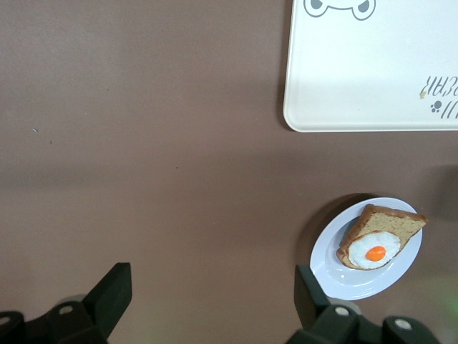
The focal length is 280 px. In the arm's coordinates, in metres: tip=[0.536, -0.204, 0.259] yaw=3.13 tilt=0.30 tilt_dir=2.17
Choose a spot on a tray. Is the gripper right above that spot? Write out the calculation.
Tray: pixel (373, 66)
Where the gripper would land: (192, 159)
Error right in the image ≈ 0.276 m
Error up in the image ≈ 0.125 m
Image right, in the arm's axes = (cos(yaw), sin(yaw)) = (cos(3.13), sin(3.13)) = (-1.000, 0.012)
Image up, in the arm's axes = (-sin(yaw), cos(yaw)) = (-0.012, -1.000)
Move = error right × image right + error up × image up = 0.276 × (-1.000, 0.012) + 0.125 × (-0.012, -1.000) = (-0.278, -0.122) m
Goal = tip + move = (0.536, -0.204) + (-0.278, -0.122) = (0.258, -0.326) m
Distance to move = √((-0.278)² + (-0.122)²) = 0.304 m
Lined up (within 0.02 m)? 0.304 ≥ 0.02, so no
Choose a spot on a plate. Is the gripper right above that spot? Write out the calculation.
Plate: pixel (342, 282)
Where the gripper would land: (192, 159)
Error right in the image ≈ 0.266 m
Error up in the image ≈ -0.259 m
Image right, in the arm's axes = (cos(yaw), sin(yaw)) = (cos(3.13), sin(3.13)) = (-1.000, 0.012)
Image up, in the arm's axes = (-sin(yaw), cos(yaw)) = (-0.012, -1.000)
Move = error right × image right + error up × image up = 0.266 × (-1.000, 0.012) + (-0.259) × (-0.012, -1.000) = (-0.263, 0.262) m
Goal = tip + move = (0.536, -0.204) + (-0.263, 0.262) = (0.273, 0.058) m
Distance to move = √((-0.263)² + 0.262²) = 0.371 m
Lined up (within 0.02 m)? 0.371 ≥ 0.02, so no
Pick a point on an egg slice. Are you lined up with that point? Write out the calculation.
Egg slice: pixel (374, 249)
Where the gripper would land: (192, 159)
Error right in the image ≈ 0.302 m
Error up in the image ≈ -0.174 m
Image right, in the arm's axes = (cos(yaw), sin(yaw)) = (cos(3.13), sin(3.13)) = (-1.000, 0.012)
Image up, in the arm's axes = (-sin(yaw), cos(yaw)) = (-0.012, -1.000)
Move = error right × image right + error up × image up = 0.302 × (-1.000, 0.012) + (-0.174) × (-0.012, -1.000) = (-0.300, 0.178) m
Goal = tip + move = (0.536, -0.204) + (-0.300, 0.178) = (0.236, -0.026) m
Distance to move = √((-0.300)² + 0.178²) = 0.349 m
Lined up (within 0.02 m)? 0.349 ≥ 0.02, so no
